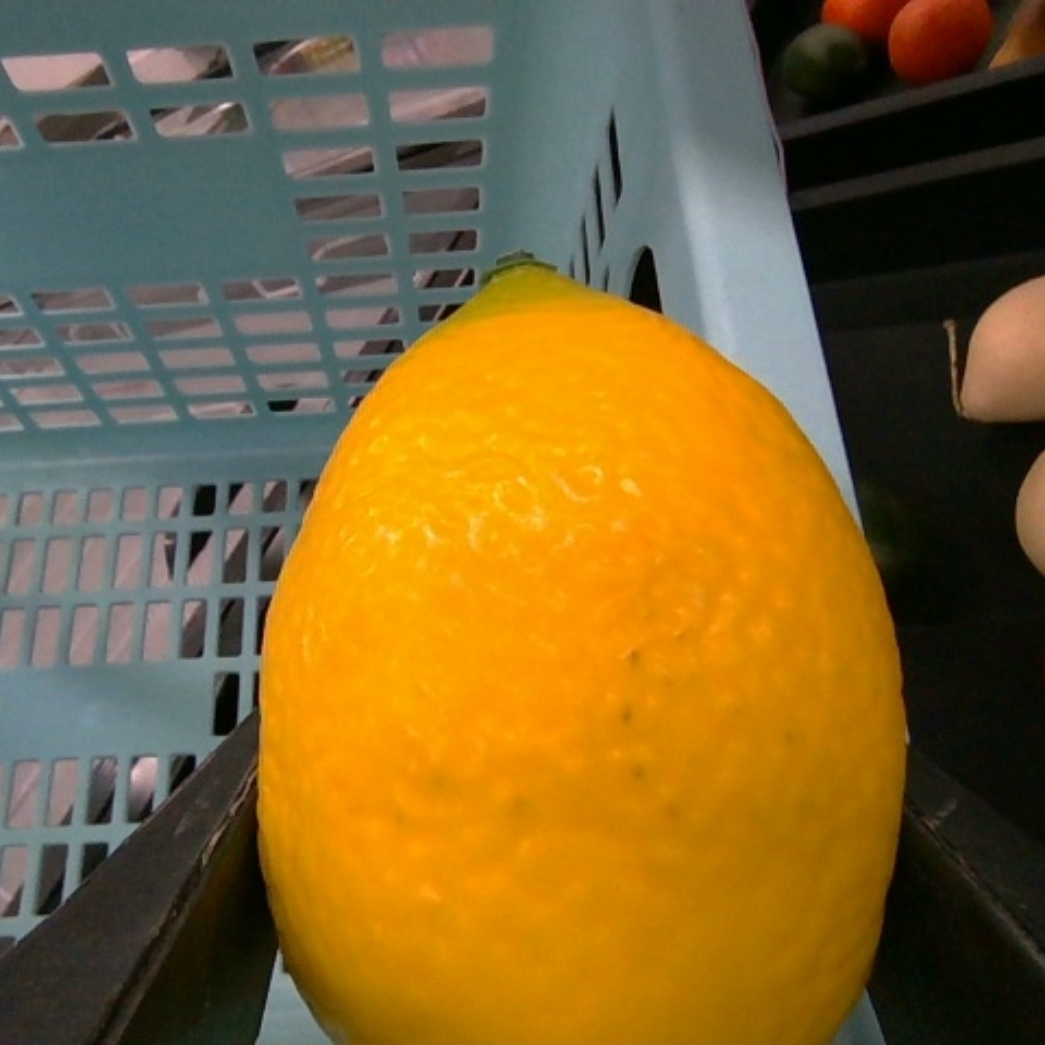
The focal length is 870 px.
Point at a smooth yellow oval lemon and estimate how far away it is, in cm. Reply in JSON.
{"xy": [575, 673], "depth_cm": 6.2}
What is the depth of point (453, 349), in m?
0.077
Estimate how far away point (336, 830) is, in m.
0.066
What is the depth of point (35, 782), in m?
0.304
